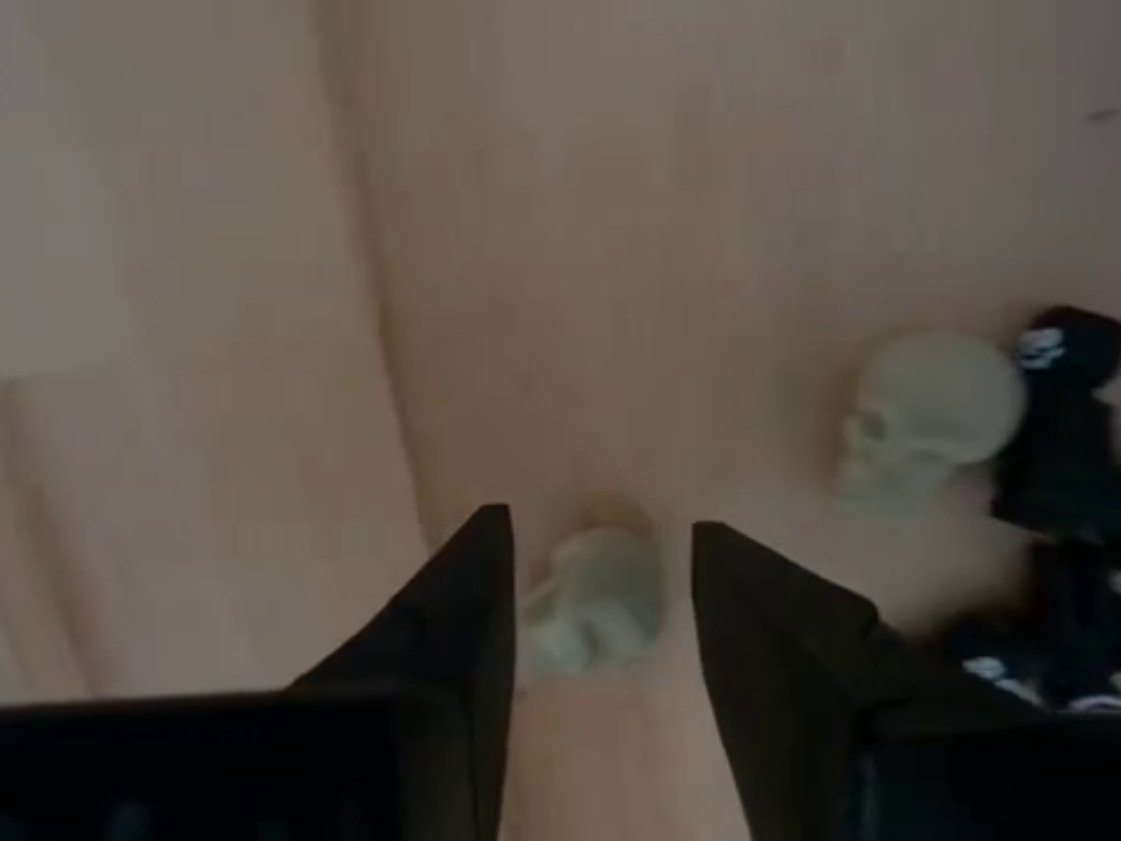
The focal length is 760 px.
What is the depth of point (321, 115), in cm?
12.2
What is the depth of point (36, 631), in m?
0.151
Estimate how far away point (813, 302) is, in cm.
12.4
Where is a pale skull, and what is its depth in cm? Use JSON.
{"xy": [942, 393], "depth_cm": 11.2}
